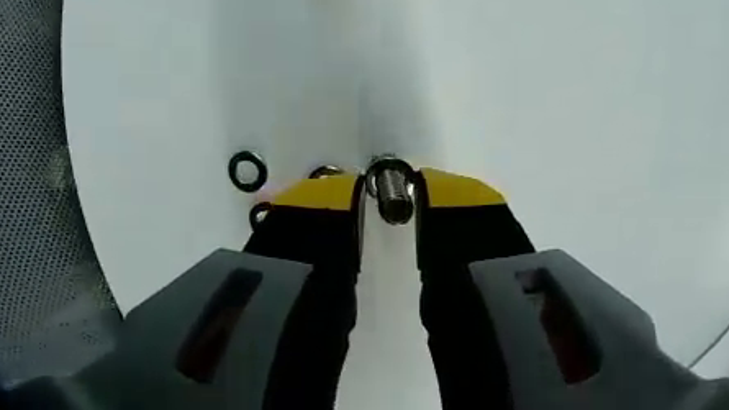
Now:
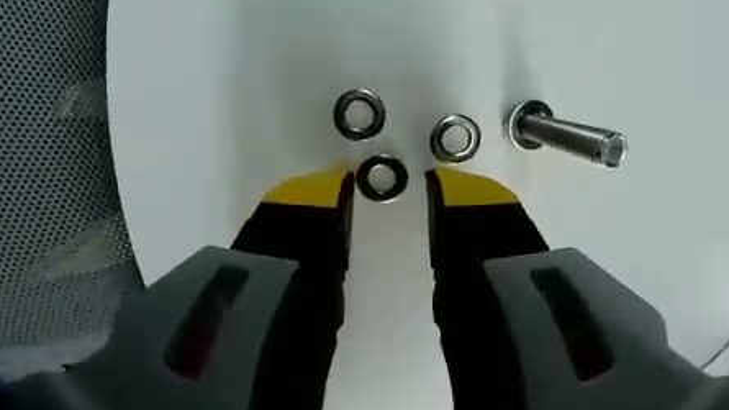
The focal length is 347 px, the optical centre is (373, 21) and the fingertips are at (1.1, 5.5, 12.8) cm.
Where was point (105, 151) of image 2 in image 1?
[76, 208]
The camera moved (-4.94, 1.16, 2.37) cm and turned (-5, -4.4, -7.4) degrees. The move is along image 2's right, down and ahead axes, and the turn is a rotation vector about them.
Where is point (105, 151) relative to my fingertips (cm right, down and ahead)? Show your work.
Same point in image 1: (76, 208)
Lens distortion: too large to triangulate
Depth: about 13.8 cm
Right of the camera: about -14.7 cm
Down from the camera: about 7.2 cm
From the fingertips = (right, down, depth) - fingertips = (-14.7, 7.2, 13.8) - (1.1, 5.5, 12.8) = (-15.8, 1.7, 1.0) cm
Between the fingers? no
